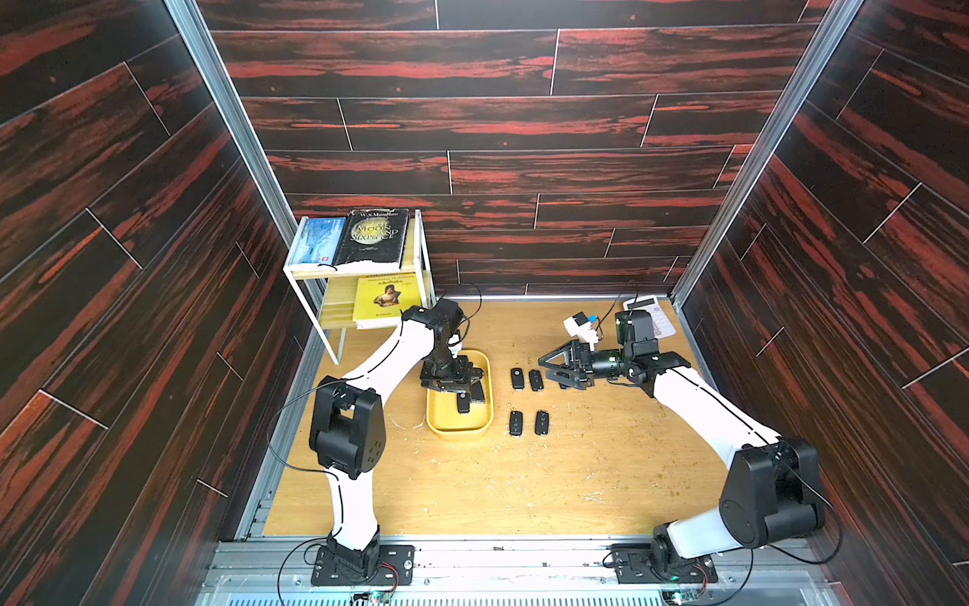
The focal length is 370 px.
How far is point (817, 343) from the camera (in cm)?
73.7
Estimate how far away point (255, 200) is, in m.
0.92
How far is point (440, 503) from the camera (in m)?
0.83
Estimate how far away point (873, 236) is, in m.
0.63
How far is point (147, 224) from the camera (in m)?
0.61
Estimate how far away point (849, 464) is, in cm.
68.0
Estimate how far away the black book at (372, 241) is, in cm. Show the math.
Edge pixels: (339, 241), (404, 241)
True size ~ 15.1 cm
Size in pixels = 404 - 339 = 65 px
Depth = focal length * true size / size in pixels = 370 * 15.1 / 65 = 86.0 cm
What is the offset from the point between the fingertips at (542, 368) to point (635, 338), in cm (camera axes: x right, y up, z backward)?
15.0, 6.5, 10.8
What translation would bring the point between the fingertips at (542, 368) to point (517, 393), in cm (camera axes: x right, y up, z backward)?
-3.1, -8.7, -23.7
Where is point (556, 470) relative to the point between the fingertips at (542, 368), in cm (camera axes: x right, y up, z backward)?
4.8, -25.1, -9.9
